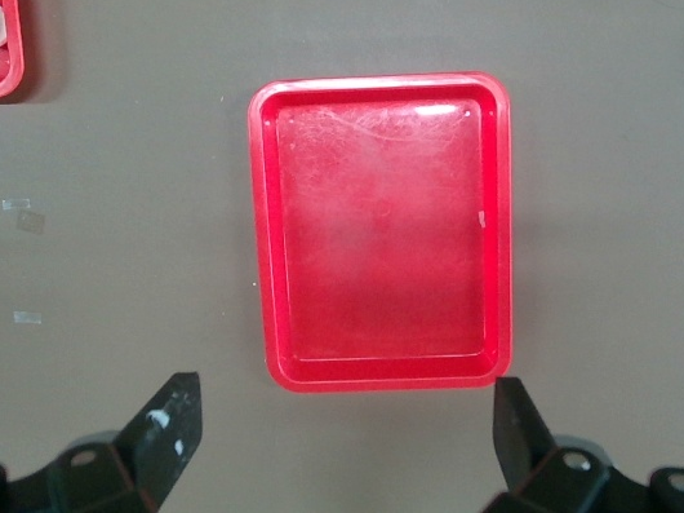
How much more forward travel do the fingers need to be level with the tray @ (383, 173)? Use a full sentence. In the pointing direction, the distance still to close between the jaws and the tray @ (383, 173) is 38.3 cm.
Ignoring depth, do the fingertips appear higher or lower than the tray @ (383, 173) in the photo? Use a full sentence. The fingertips are lower in the photo.
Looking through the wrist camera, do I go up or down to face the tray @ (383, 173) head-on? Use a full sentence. In the wrist camera image, pointing straight at the tray @ (383, 173) requires the gripper to move up.
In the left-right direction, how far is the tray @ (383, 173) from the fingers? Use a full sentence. The horizontal offset in the image from the tool tip to the tray @ (383, 173) is 1.3 cm right.
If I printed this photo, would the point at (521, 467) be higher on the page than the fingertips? No.
